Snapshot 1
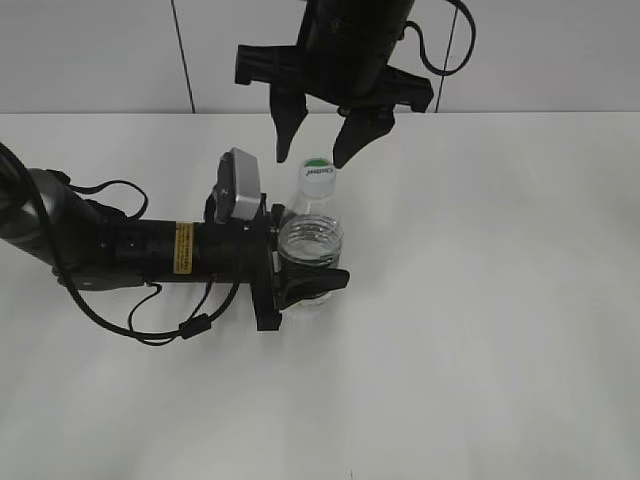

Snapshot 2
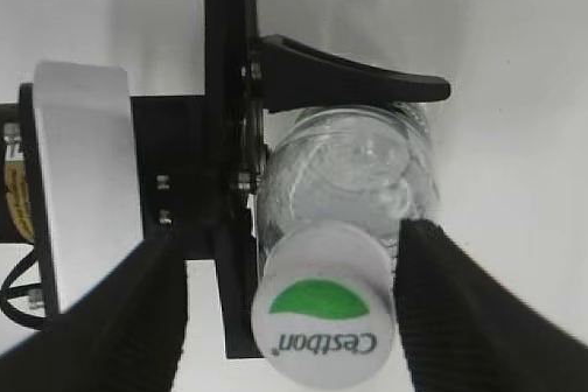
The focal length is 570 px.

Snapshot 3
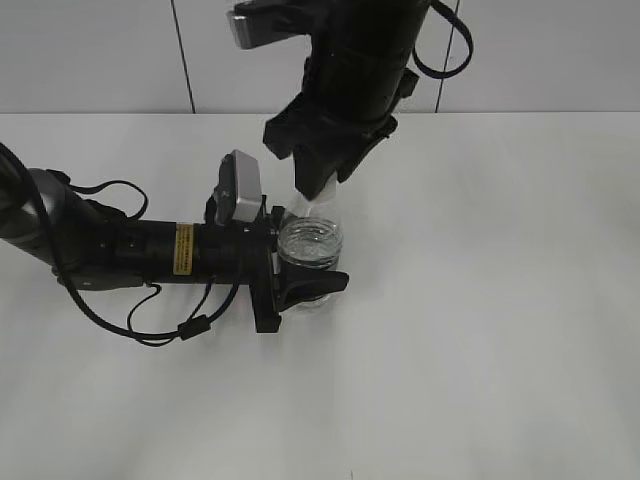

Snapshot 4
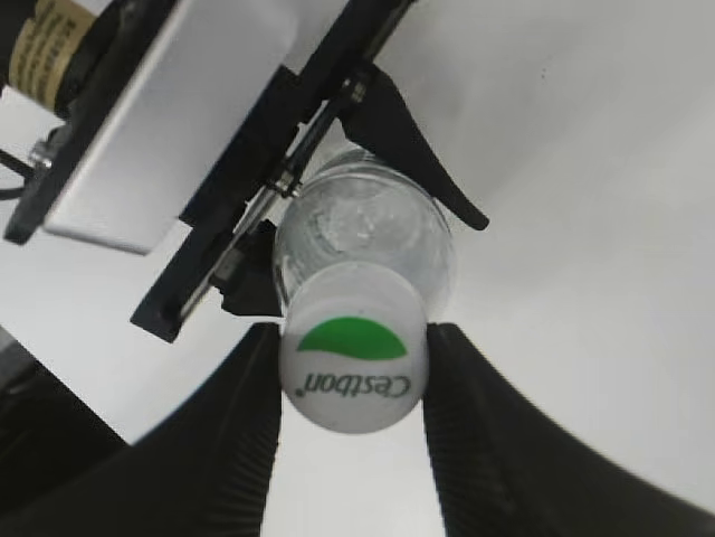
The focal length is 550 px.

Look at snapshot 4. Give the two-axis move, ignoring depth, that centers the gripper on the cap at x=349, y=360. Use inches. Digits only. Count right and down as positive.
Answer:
(-0.1, -0.3)
